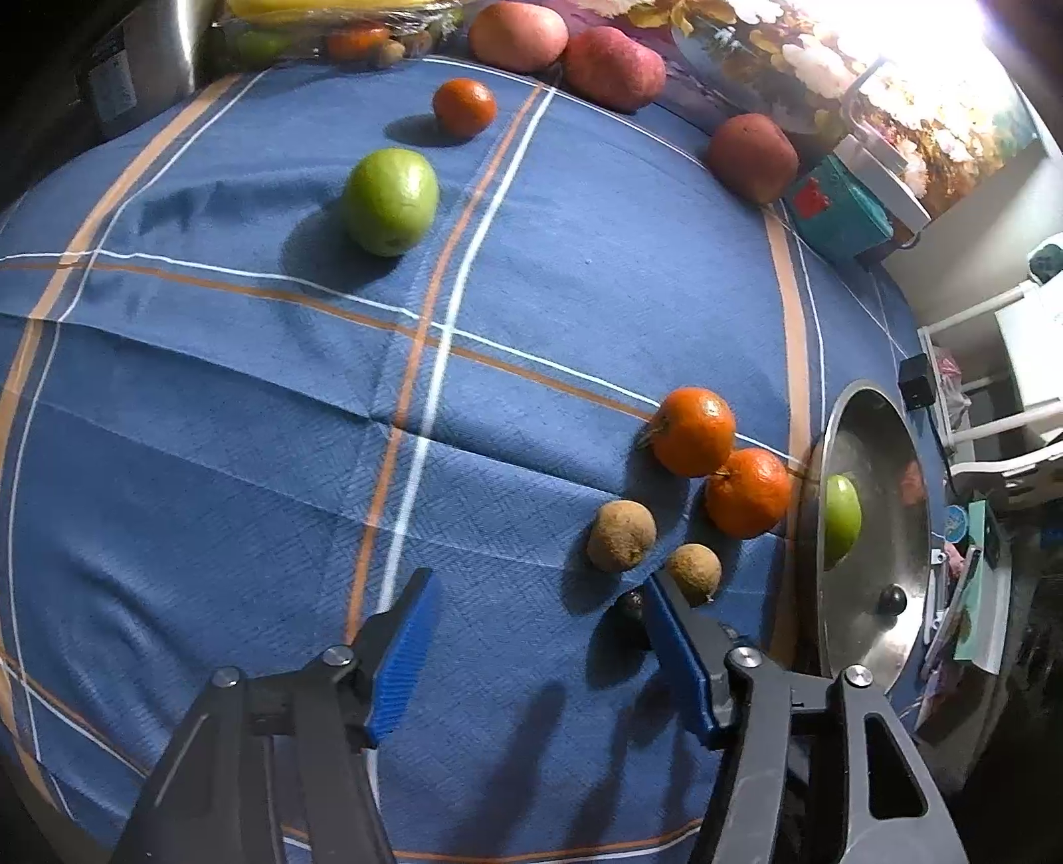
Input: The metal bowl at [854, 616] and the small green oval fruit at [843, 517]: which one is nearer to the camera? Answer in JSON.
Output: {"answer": "small green oval fruit"}
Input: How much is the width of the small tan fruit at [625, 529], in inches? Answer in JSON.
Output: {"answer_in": 0.9}
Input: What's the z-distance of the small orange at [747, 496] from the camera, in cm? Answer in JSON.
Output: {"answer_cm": 14.9}
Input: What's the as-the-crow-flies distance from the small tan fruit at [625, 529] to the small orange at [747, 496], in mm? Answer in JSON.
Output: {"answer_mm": 57}
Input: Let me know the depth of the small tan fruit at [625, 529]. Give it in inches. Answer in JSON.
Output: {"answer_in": 5.4}
